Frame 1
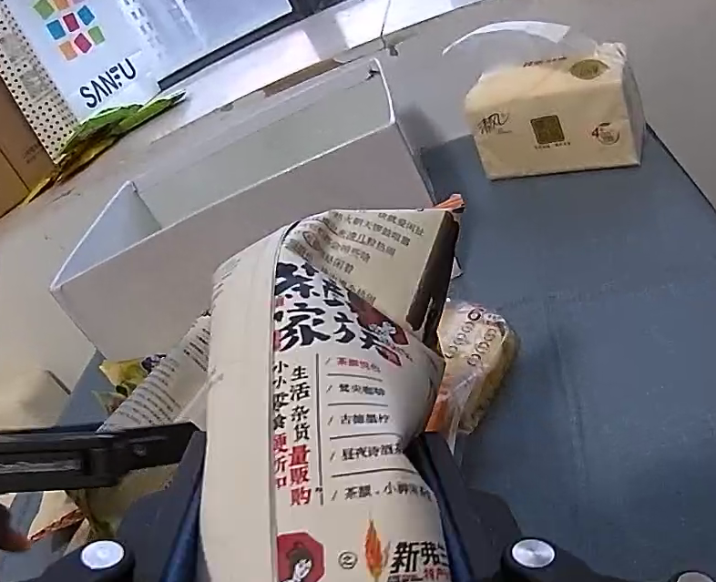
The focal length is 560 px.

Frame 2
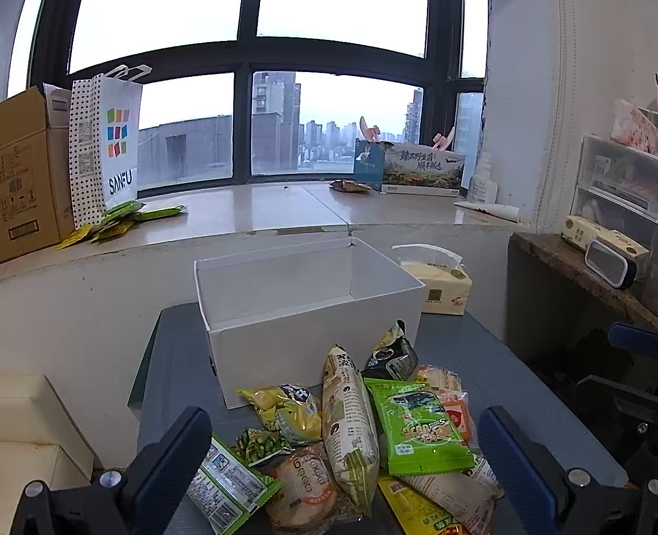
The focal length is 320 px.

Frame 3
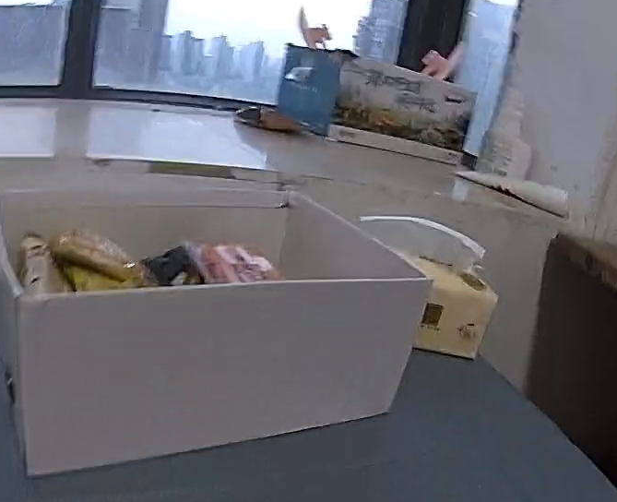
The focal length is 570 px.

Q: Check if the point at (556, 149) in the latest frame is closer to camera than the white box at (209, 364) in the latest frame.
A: no
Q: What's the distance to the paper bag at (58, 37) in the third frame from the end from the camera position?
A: 0.851 m
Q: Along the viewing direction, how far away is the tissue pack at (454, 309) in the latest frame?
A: 0.556 m
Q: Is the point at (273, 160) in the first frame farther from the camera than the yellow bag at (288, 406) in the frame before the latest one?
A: yes
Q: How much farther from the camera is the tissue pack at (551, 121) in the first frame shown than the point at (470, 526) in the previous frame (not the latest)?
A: 0.212 m
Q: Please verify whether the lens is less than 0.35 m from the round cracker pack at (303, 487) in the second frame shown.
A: yes
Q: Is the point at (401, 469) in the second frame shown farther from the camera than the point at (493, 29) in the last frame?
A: no
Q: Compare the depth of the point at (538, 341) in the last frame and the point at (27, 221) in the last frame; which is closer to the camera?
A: the point at (27, 221) in the last frame
